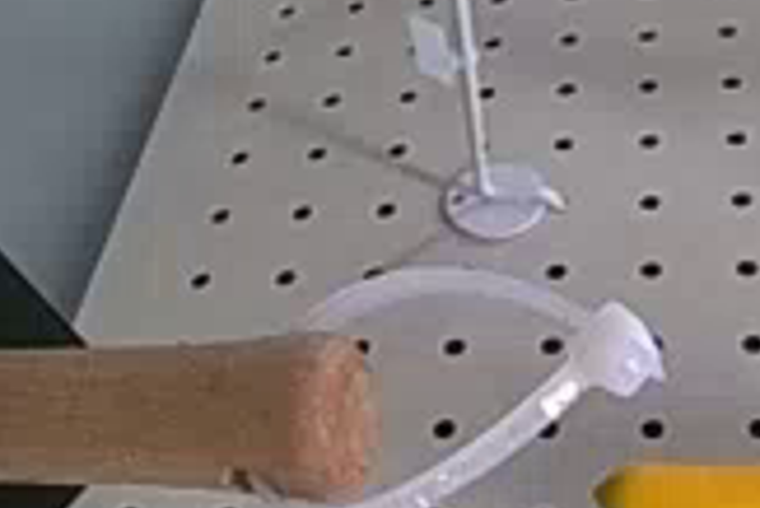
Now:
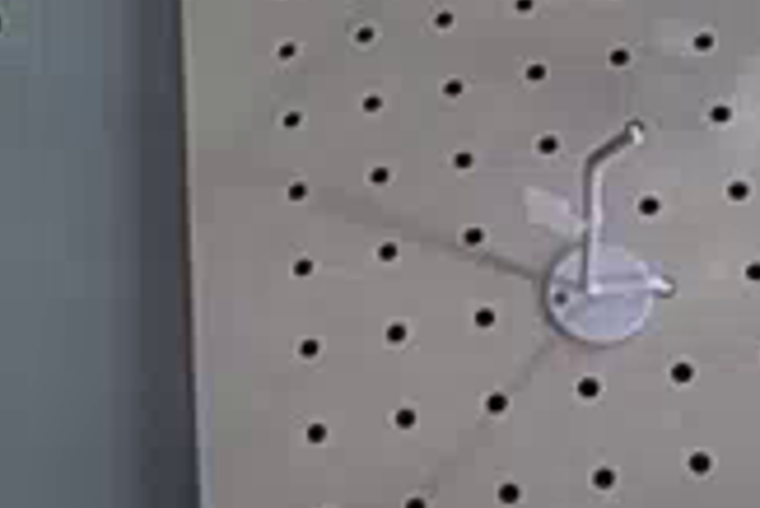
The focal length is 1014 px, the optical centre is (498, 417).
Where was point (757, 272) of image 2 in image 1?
[651, 203]
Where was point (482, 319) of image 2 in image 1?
[383, 211]
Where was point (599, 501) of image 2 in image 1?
[444, 365]
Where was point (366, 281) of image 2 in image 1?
[290, 173]
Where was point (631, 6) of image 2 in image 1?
[591, 8]
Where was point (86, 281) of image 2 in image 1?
[62, 179]
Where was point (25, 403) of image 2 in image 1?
out of view
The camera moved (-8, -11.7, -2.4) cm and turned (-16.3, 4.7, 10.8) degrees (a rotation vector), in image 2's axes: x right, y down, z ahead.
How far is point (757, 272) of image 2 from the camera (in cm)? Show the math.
Same point in image 1: (651, 203)
Lens distortion: small
Without the rotation = (651, 203) rotated by (16.3, -4.7, -10.8) degrees = (503, -143)
Shift in y = -143 - 272 = -415 px
Pixels from centre = -143 - 417 = -560 px
Depth = (focal length · move down - pixels from centre · move ahead) / shift = (1014 · (-11.7) - (-560) · (-2.4)) / (-415) = (-11863.8 - 1344) / (-415) = -13207.8 / (-415) = 31.8 cm
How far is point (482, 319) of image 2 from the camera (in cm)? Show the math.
Same point in image 1: (383, 211)
Lens distortion: small
Without the rotation = (383, 211) rotated by (16.3, -4.7, -10.8) degrees = (210, -83)
Shift in y = -83 - 319 = -402 px
Pixels from centre = -83 - 417 = -500 px
Depth = (focal length · move down - pixels from centre · move ahead) / shift = (1014 · (-11.7) - (-500) · (-2.4)) / (-402) = (-11863.8 - 1200) / (-402) = -13063.8 / (-402) = 32.5 cm
